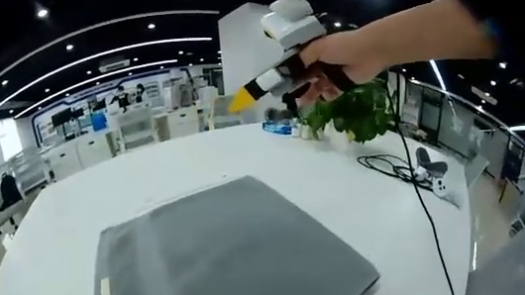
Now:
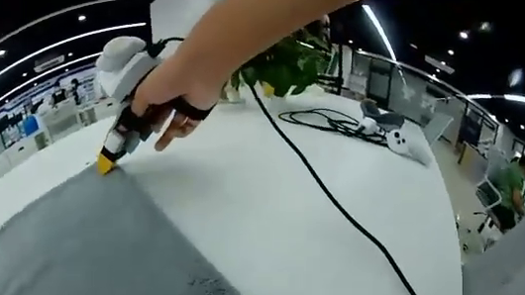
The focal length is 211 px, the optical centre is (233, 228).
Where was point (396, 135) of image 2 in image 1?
[439, 182]
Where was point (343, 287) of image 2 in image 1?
[405, 267]
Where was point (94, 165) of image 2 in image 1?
[238, 179]
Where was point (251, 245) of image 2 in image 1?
[365, 244]
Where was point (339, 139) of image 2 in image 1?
[397, 183]
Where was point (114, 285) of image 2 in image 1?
[308, 255]
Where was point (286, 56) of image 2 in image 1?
[366, 110]
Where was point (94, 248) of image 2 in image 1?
[283, 236]
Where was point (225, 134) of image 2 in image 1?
[328, 172]
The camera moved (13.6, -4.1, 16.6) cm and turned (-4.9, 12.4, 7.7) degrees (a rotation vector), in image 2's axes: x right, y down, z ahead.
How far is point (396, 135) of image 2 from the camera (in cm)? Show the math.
Same point in image 1: (439, 182)
Lens distortion: too large to triangulate
Estimated depth ≈ 35.9 cm
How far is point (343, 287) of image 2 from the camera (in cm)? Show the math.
Same point in image 1: (405, 267)
Lens distortion: too large to triangulate
Estimated depth ≈ 14.2 cm
